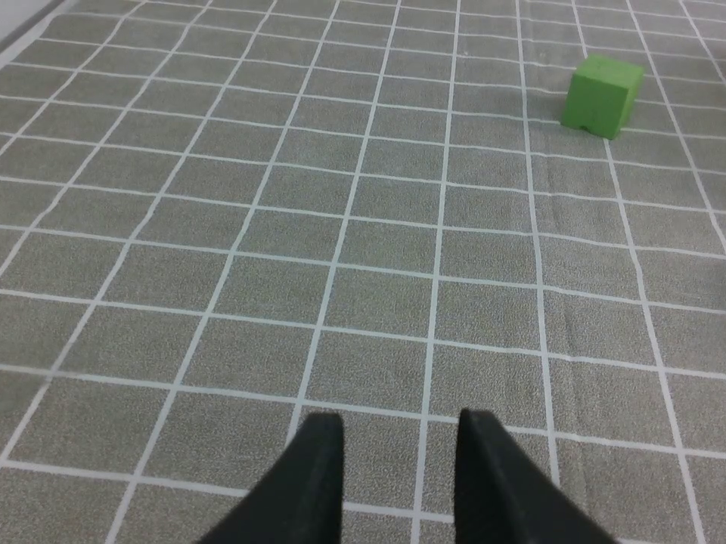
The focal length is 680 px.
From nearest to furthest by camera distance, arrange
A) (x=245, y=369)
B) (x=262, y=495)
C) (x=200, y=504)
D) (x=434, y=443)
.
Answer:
(x=262, y=495) < (x=200, y=504) < (x=434, y=443) < (x=245, y=369)

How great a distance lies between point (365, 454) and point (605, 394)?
3.98 inches

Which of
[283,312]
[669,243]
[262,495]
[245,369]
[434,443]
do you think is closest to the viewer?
[262,495]

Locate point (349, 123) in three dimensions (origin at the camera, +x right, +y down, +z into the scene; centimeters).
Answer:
(-0.8, -9.1, 41.8)

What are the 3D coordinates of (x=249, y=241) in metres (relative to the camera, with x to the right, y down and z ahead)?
(-0.055, -0.015, 0.332)

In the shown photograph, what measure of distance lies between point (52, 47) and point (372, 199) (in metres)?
0.266

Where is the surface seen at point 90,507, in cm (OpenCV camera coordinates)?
(-9.0, 7.8, 22.9)

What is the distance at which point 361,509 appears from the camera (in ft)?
0.761

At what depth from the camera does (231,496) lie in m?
0.234

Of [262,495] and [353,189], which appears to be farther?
[353,189]

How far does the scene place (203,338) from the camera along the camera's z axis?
0.285 meters

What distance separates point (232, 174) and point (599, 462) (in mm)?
234

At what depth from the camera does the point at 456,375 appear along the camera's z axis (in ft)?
0.908

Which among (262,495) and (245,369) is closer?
(262,495)

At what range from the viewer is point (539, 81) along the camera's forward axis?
471mm

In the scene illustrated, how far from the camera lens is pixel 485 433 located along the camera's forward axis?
0.340 ft

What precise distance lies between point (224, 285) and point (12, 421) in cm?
10.0

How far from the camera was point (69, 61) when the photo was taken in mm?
458

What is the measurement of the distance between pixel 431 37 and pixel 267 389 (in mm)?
345

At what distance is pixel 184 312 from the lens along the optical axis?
296mm

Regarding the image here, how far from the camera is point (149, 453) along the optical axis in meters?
0.245

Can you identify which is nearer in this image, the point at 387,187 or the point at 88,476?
the point at 88,476

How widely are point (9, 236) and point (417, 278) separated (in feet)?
0.635
